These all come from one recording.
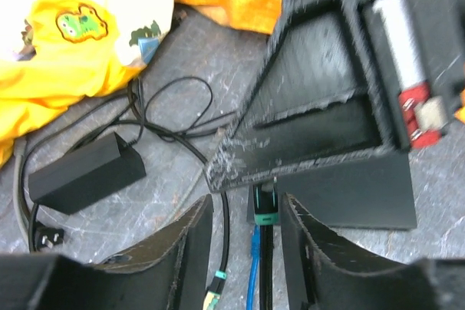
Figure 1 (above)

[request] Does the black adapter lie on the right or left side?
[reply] left
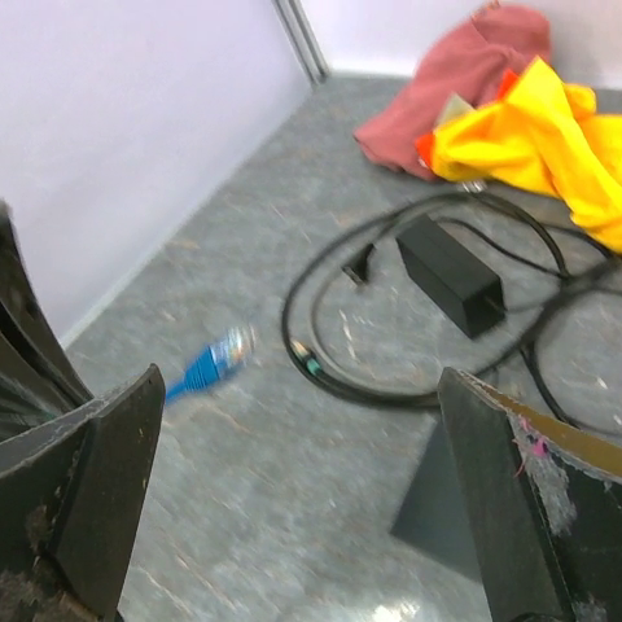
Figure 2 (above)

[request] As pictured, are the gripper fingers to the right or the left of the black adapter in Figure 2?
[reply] left
